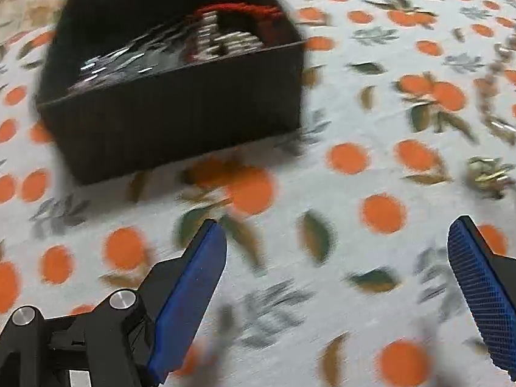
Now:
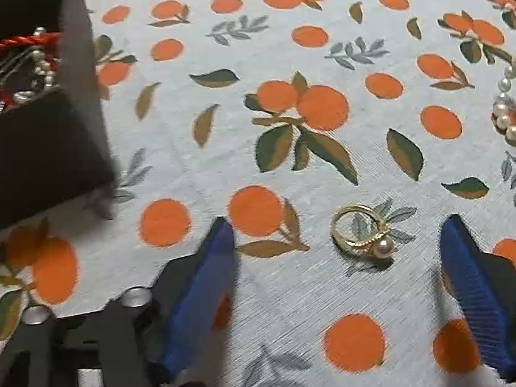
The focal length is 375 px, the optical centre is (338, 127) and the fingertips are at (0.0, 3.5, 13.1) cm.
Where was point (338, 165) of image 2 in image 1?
[465, 132]
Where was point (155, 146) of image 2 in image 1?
[331, 108]
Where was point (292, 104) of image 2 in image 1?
[427, 91]
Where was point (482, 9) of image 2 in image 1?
out of view
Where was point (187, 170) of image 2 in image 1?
[360, 126]
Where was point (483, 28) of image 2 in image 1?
out of view
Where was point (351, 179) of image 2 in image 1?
[474, 142]
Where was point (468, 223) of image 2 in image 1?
out of view
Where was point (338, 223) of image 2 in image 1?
[470, 168]
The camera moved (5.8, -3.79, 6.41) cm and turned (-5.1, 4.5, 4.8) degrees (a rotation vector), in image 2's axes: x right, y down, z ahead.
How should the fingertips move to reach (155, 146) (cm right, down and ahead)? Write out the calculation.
Same point in image 1: (331, 108)
Lens distortion: too large to triangulate
Depth by eye ≈ 15.1 cm
Right of the camera ≈ -8.0 cm
Down from the camera ≈ 0.9 cm
From the fingertips = (right, down, depth) - fingertips = (-8.0, 0.9, 15.1) - (0.0, 3.5, 13.1) = (-8.0, -2.6, 2.0) cm
Is that point where the fingertips would close? no
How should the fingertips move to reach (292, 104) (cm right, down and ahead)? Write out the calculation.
Same point in image 1: (427, 91)
Lens distortion: small
Without the rotation = (427, 91) rotated by (5.1, -4.5, -4.8) degrees = (393, 52)
Parallax in x = 393 - 292 = 101 px
Pixels from centre = 393 - 338 = 55 px
Depth = (focal length * move right - pixels from centre * move ahead) / parallax = (375 * 5.8 - 55 * 6.41) / 101 = (2175 - 352.55) / 101 = 1822.45 / 101 = 18.0 cm
Right of the camera = (x - centre x) * depth / focal length = (292 - 338) * 18.0 / 375 = -2.2 cm
Down from the camera = (y - centre y) * depth / focal length = (104 - 127) * 18.0 / 375 = -1.1 cm
From the fingertips = (right, down, depth) - fingertips = (-2.2, -1.1, 18.0) - (0.0, 3.5, 13.1) = (-2.2, -4.6, 4.9) cm
Is that point where the fingertips would close? no
